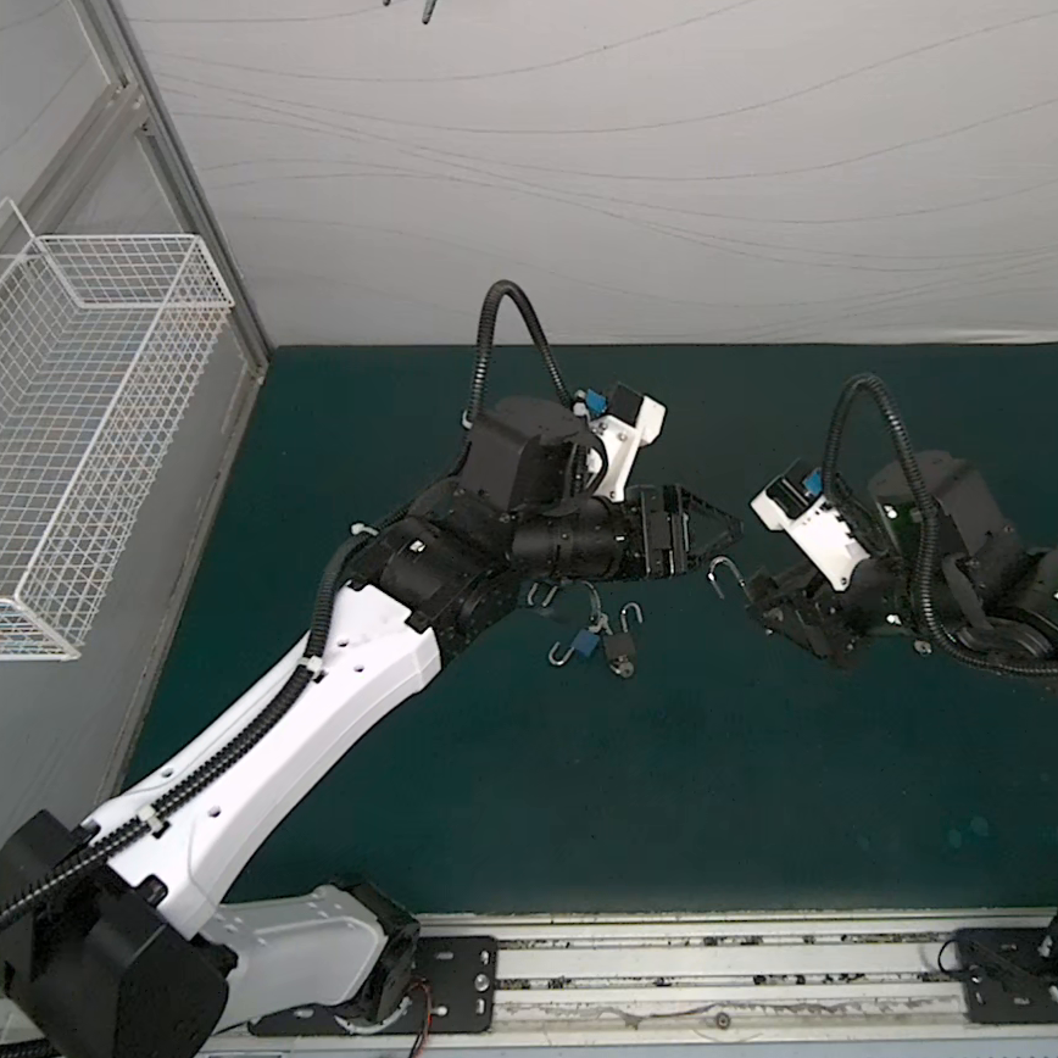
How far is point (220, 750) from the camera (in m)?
0.438
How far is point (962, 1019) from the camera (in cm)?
75.3
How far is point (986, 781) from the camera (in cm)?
86.6
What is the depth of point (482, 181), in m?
1.080
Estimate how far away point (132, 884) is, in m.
0.397
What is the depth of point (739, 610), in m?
0.727
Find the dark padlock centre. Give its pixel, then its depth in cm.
(622, 661), 94.2 cm
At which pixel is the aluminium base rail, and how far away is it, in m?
(797, 980), 0.770 m
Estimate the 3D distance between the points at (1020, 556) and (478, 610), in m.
0.344
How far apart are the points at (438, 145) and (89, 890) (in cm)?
82.1
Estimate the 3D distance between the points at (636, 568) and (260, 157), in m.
0.730
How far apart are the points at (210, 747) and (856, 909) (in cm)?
59.9
